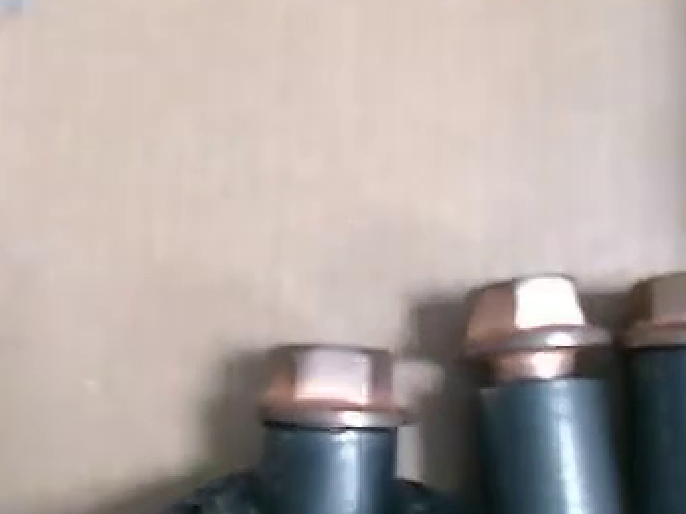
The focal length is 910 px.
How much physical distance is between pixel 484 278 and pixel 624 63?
44 mm

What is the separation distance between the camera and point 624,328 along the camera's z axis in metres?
0.140

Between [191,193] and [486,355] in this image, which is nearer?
[486,355]

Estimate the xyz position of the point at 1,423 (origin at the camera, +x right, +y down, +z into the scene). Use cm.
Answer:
(-5.5, 2.7, 14.6)

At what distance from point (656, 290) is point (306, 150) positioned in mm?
61

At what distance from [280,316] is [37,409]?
0.042 meters

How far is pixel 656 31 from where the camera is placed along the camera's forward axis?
158 mm

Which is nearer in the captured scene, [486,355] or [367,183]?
[486,355]

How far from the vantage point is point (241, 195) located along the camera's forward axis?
0.154 m

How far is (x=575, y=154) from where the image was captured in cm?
15.4

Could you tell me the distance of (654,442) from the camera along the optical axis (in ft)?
0.429

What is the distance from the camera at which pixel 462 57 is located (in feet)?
0.520

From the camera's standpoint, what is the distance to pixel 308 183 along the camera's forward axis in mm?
154

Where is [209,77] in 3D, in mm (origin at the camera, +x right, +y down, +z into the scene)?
(-23, -30, 159)

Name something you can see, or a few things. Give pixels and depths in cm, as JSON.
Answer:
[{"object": "brown cardboard box", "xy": [88, 148], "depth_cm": 15.7}, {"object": "sleeved bolt", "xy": [330, 450], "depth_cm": 11.2}]

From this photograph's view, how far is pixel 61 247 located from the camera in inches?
6.02

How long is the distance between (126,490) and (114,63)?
7.2 cm
